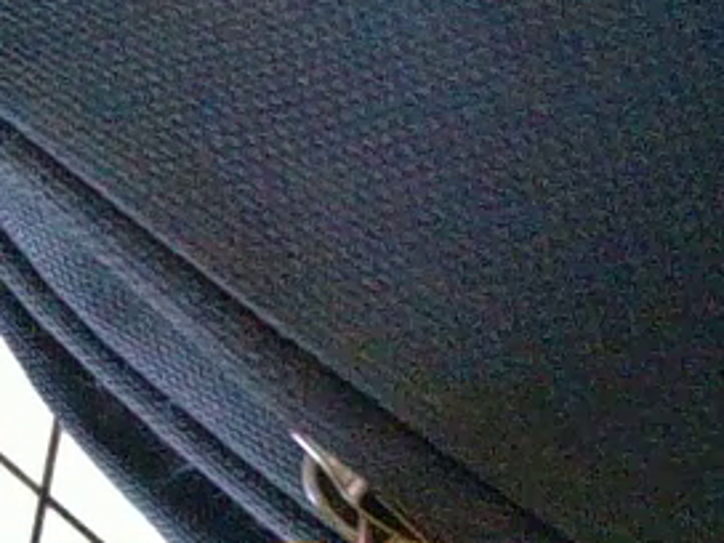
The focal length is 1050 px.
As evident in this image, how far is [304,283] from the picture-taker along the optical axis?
8.7cm

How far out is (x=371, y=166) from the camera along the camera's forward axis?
88 millimetres

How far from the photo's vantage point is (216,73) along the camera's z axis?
3.68 inches

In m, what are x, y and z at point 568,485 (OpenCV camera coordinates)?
(0.015, 0.015, 0.077)

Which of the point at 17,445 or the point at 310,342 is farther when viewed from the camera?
the point at 17,445

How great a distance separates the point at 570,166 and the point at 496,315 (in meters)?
0.01

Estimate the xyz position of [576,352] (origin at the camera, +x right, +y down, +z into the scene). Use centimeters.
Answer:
(1.6, 0.6, 8.1)

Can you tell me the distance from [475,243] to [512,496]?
0.065 feet

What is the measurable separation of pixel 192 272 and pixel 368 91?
0.072 feet

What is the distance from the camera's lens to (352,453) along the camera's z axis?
3.32 inches

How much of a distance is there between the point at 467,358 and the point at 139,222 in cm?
3.3

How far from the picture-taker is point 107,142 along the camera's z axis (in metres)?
0.10

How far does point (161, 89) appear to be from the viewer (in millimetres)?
95

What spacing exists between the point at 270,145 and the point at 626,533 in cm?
4.3

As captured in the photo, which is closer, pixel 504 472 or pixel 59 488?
pixel 504 472

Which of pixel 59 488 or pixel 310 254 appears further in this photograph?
pixel 59 488

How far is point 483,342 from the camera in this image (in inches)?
3.24

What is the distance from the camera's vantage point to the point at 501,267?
0.08 m

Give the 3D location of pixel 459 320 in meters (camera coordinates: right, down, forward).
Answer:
(0.008, 0.004, 0.083)

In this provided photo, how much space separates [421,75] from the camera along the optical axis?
88 millimetres
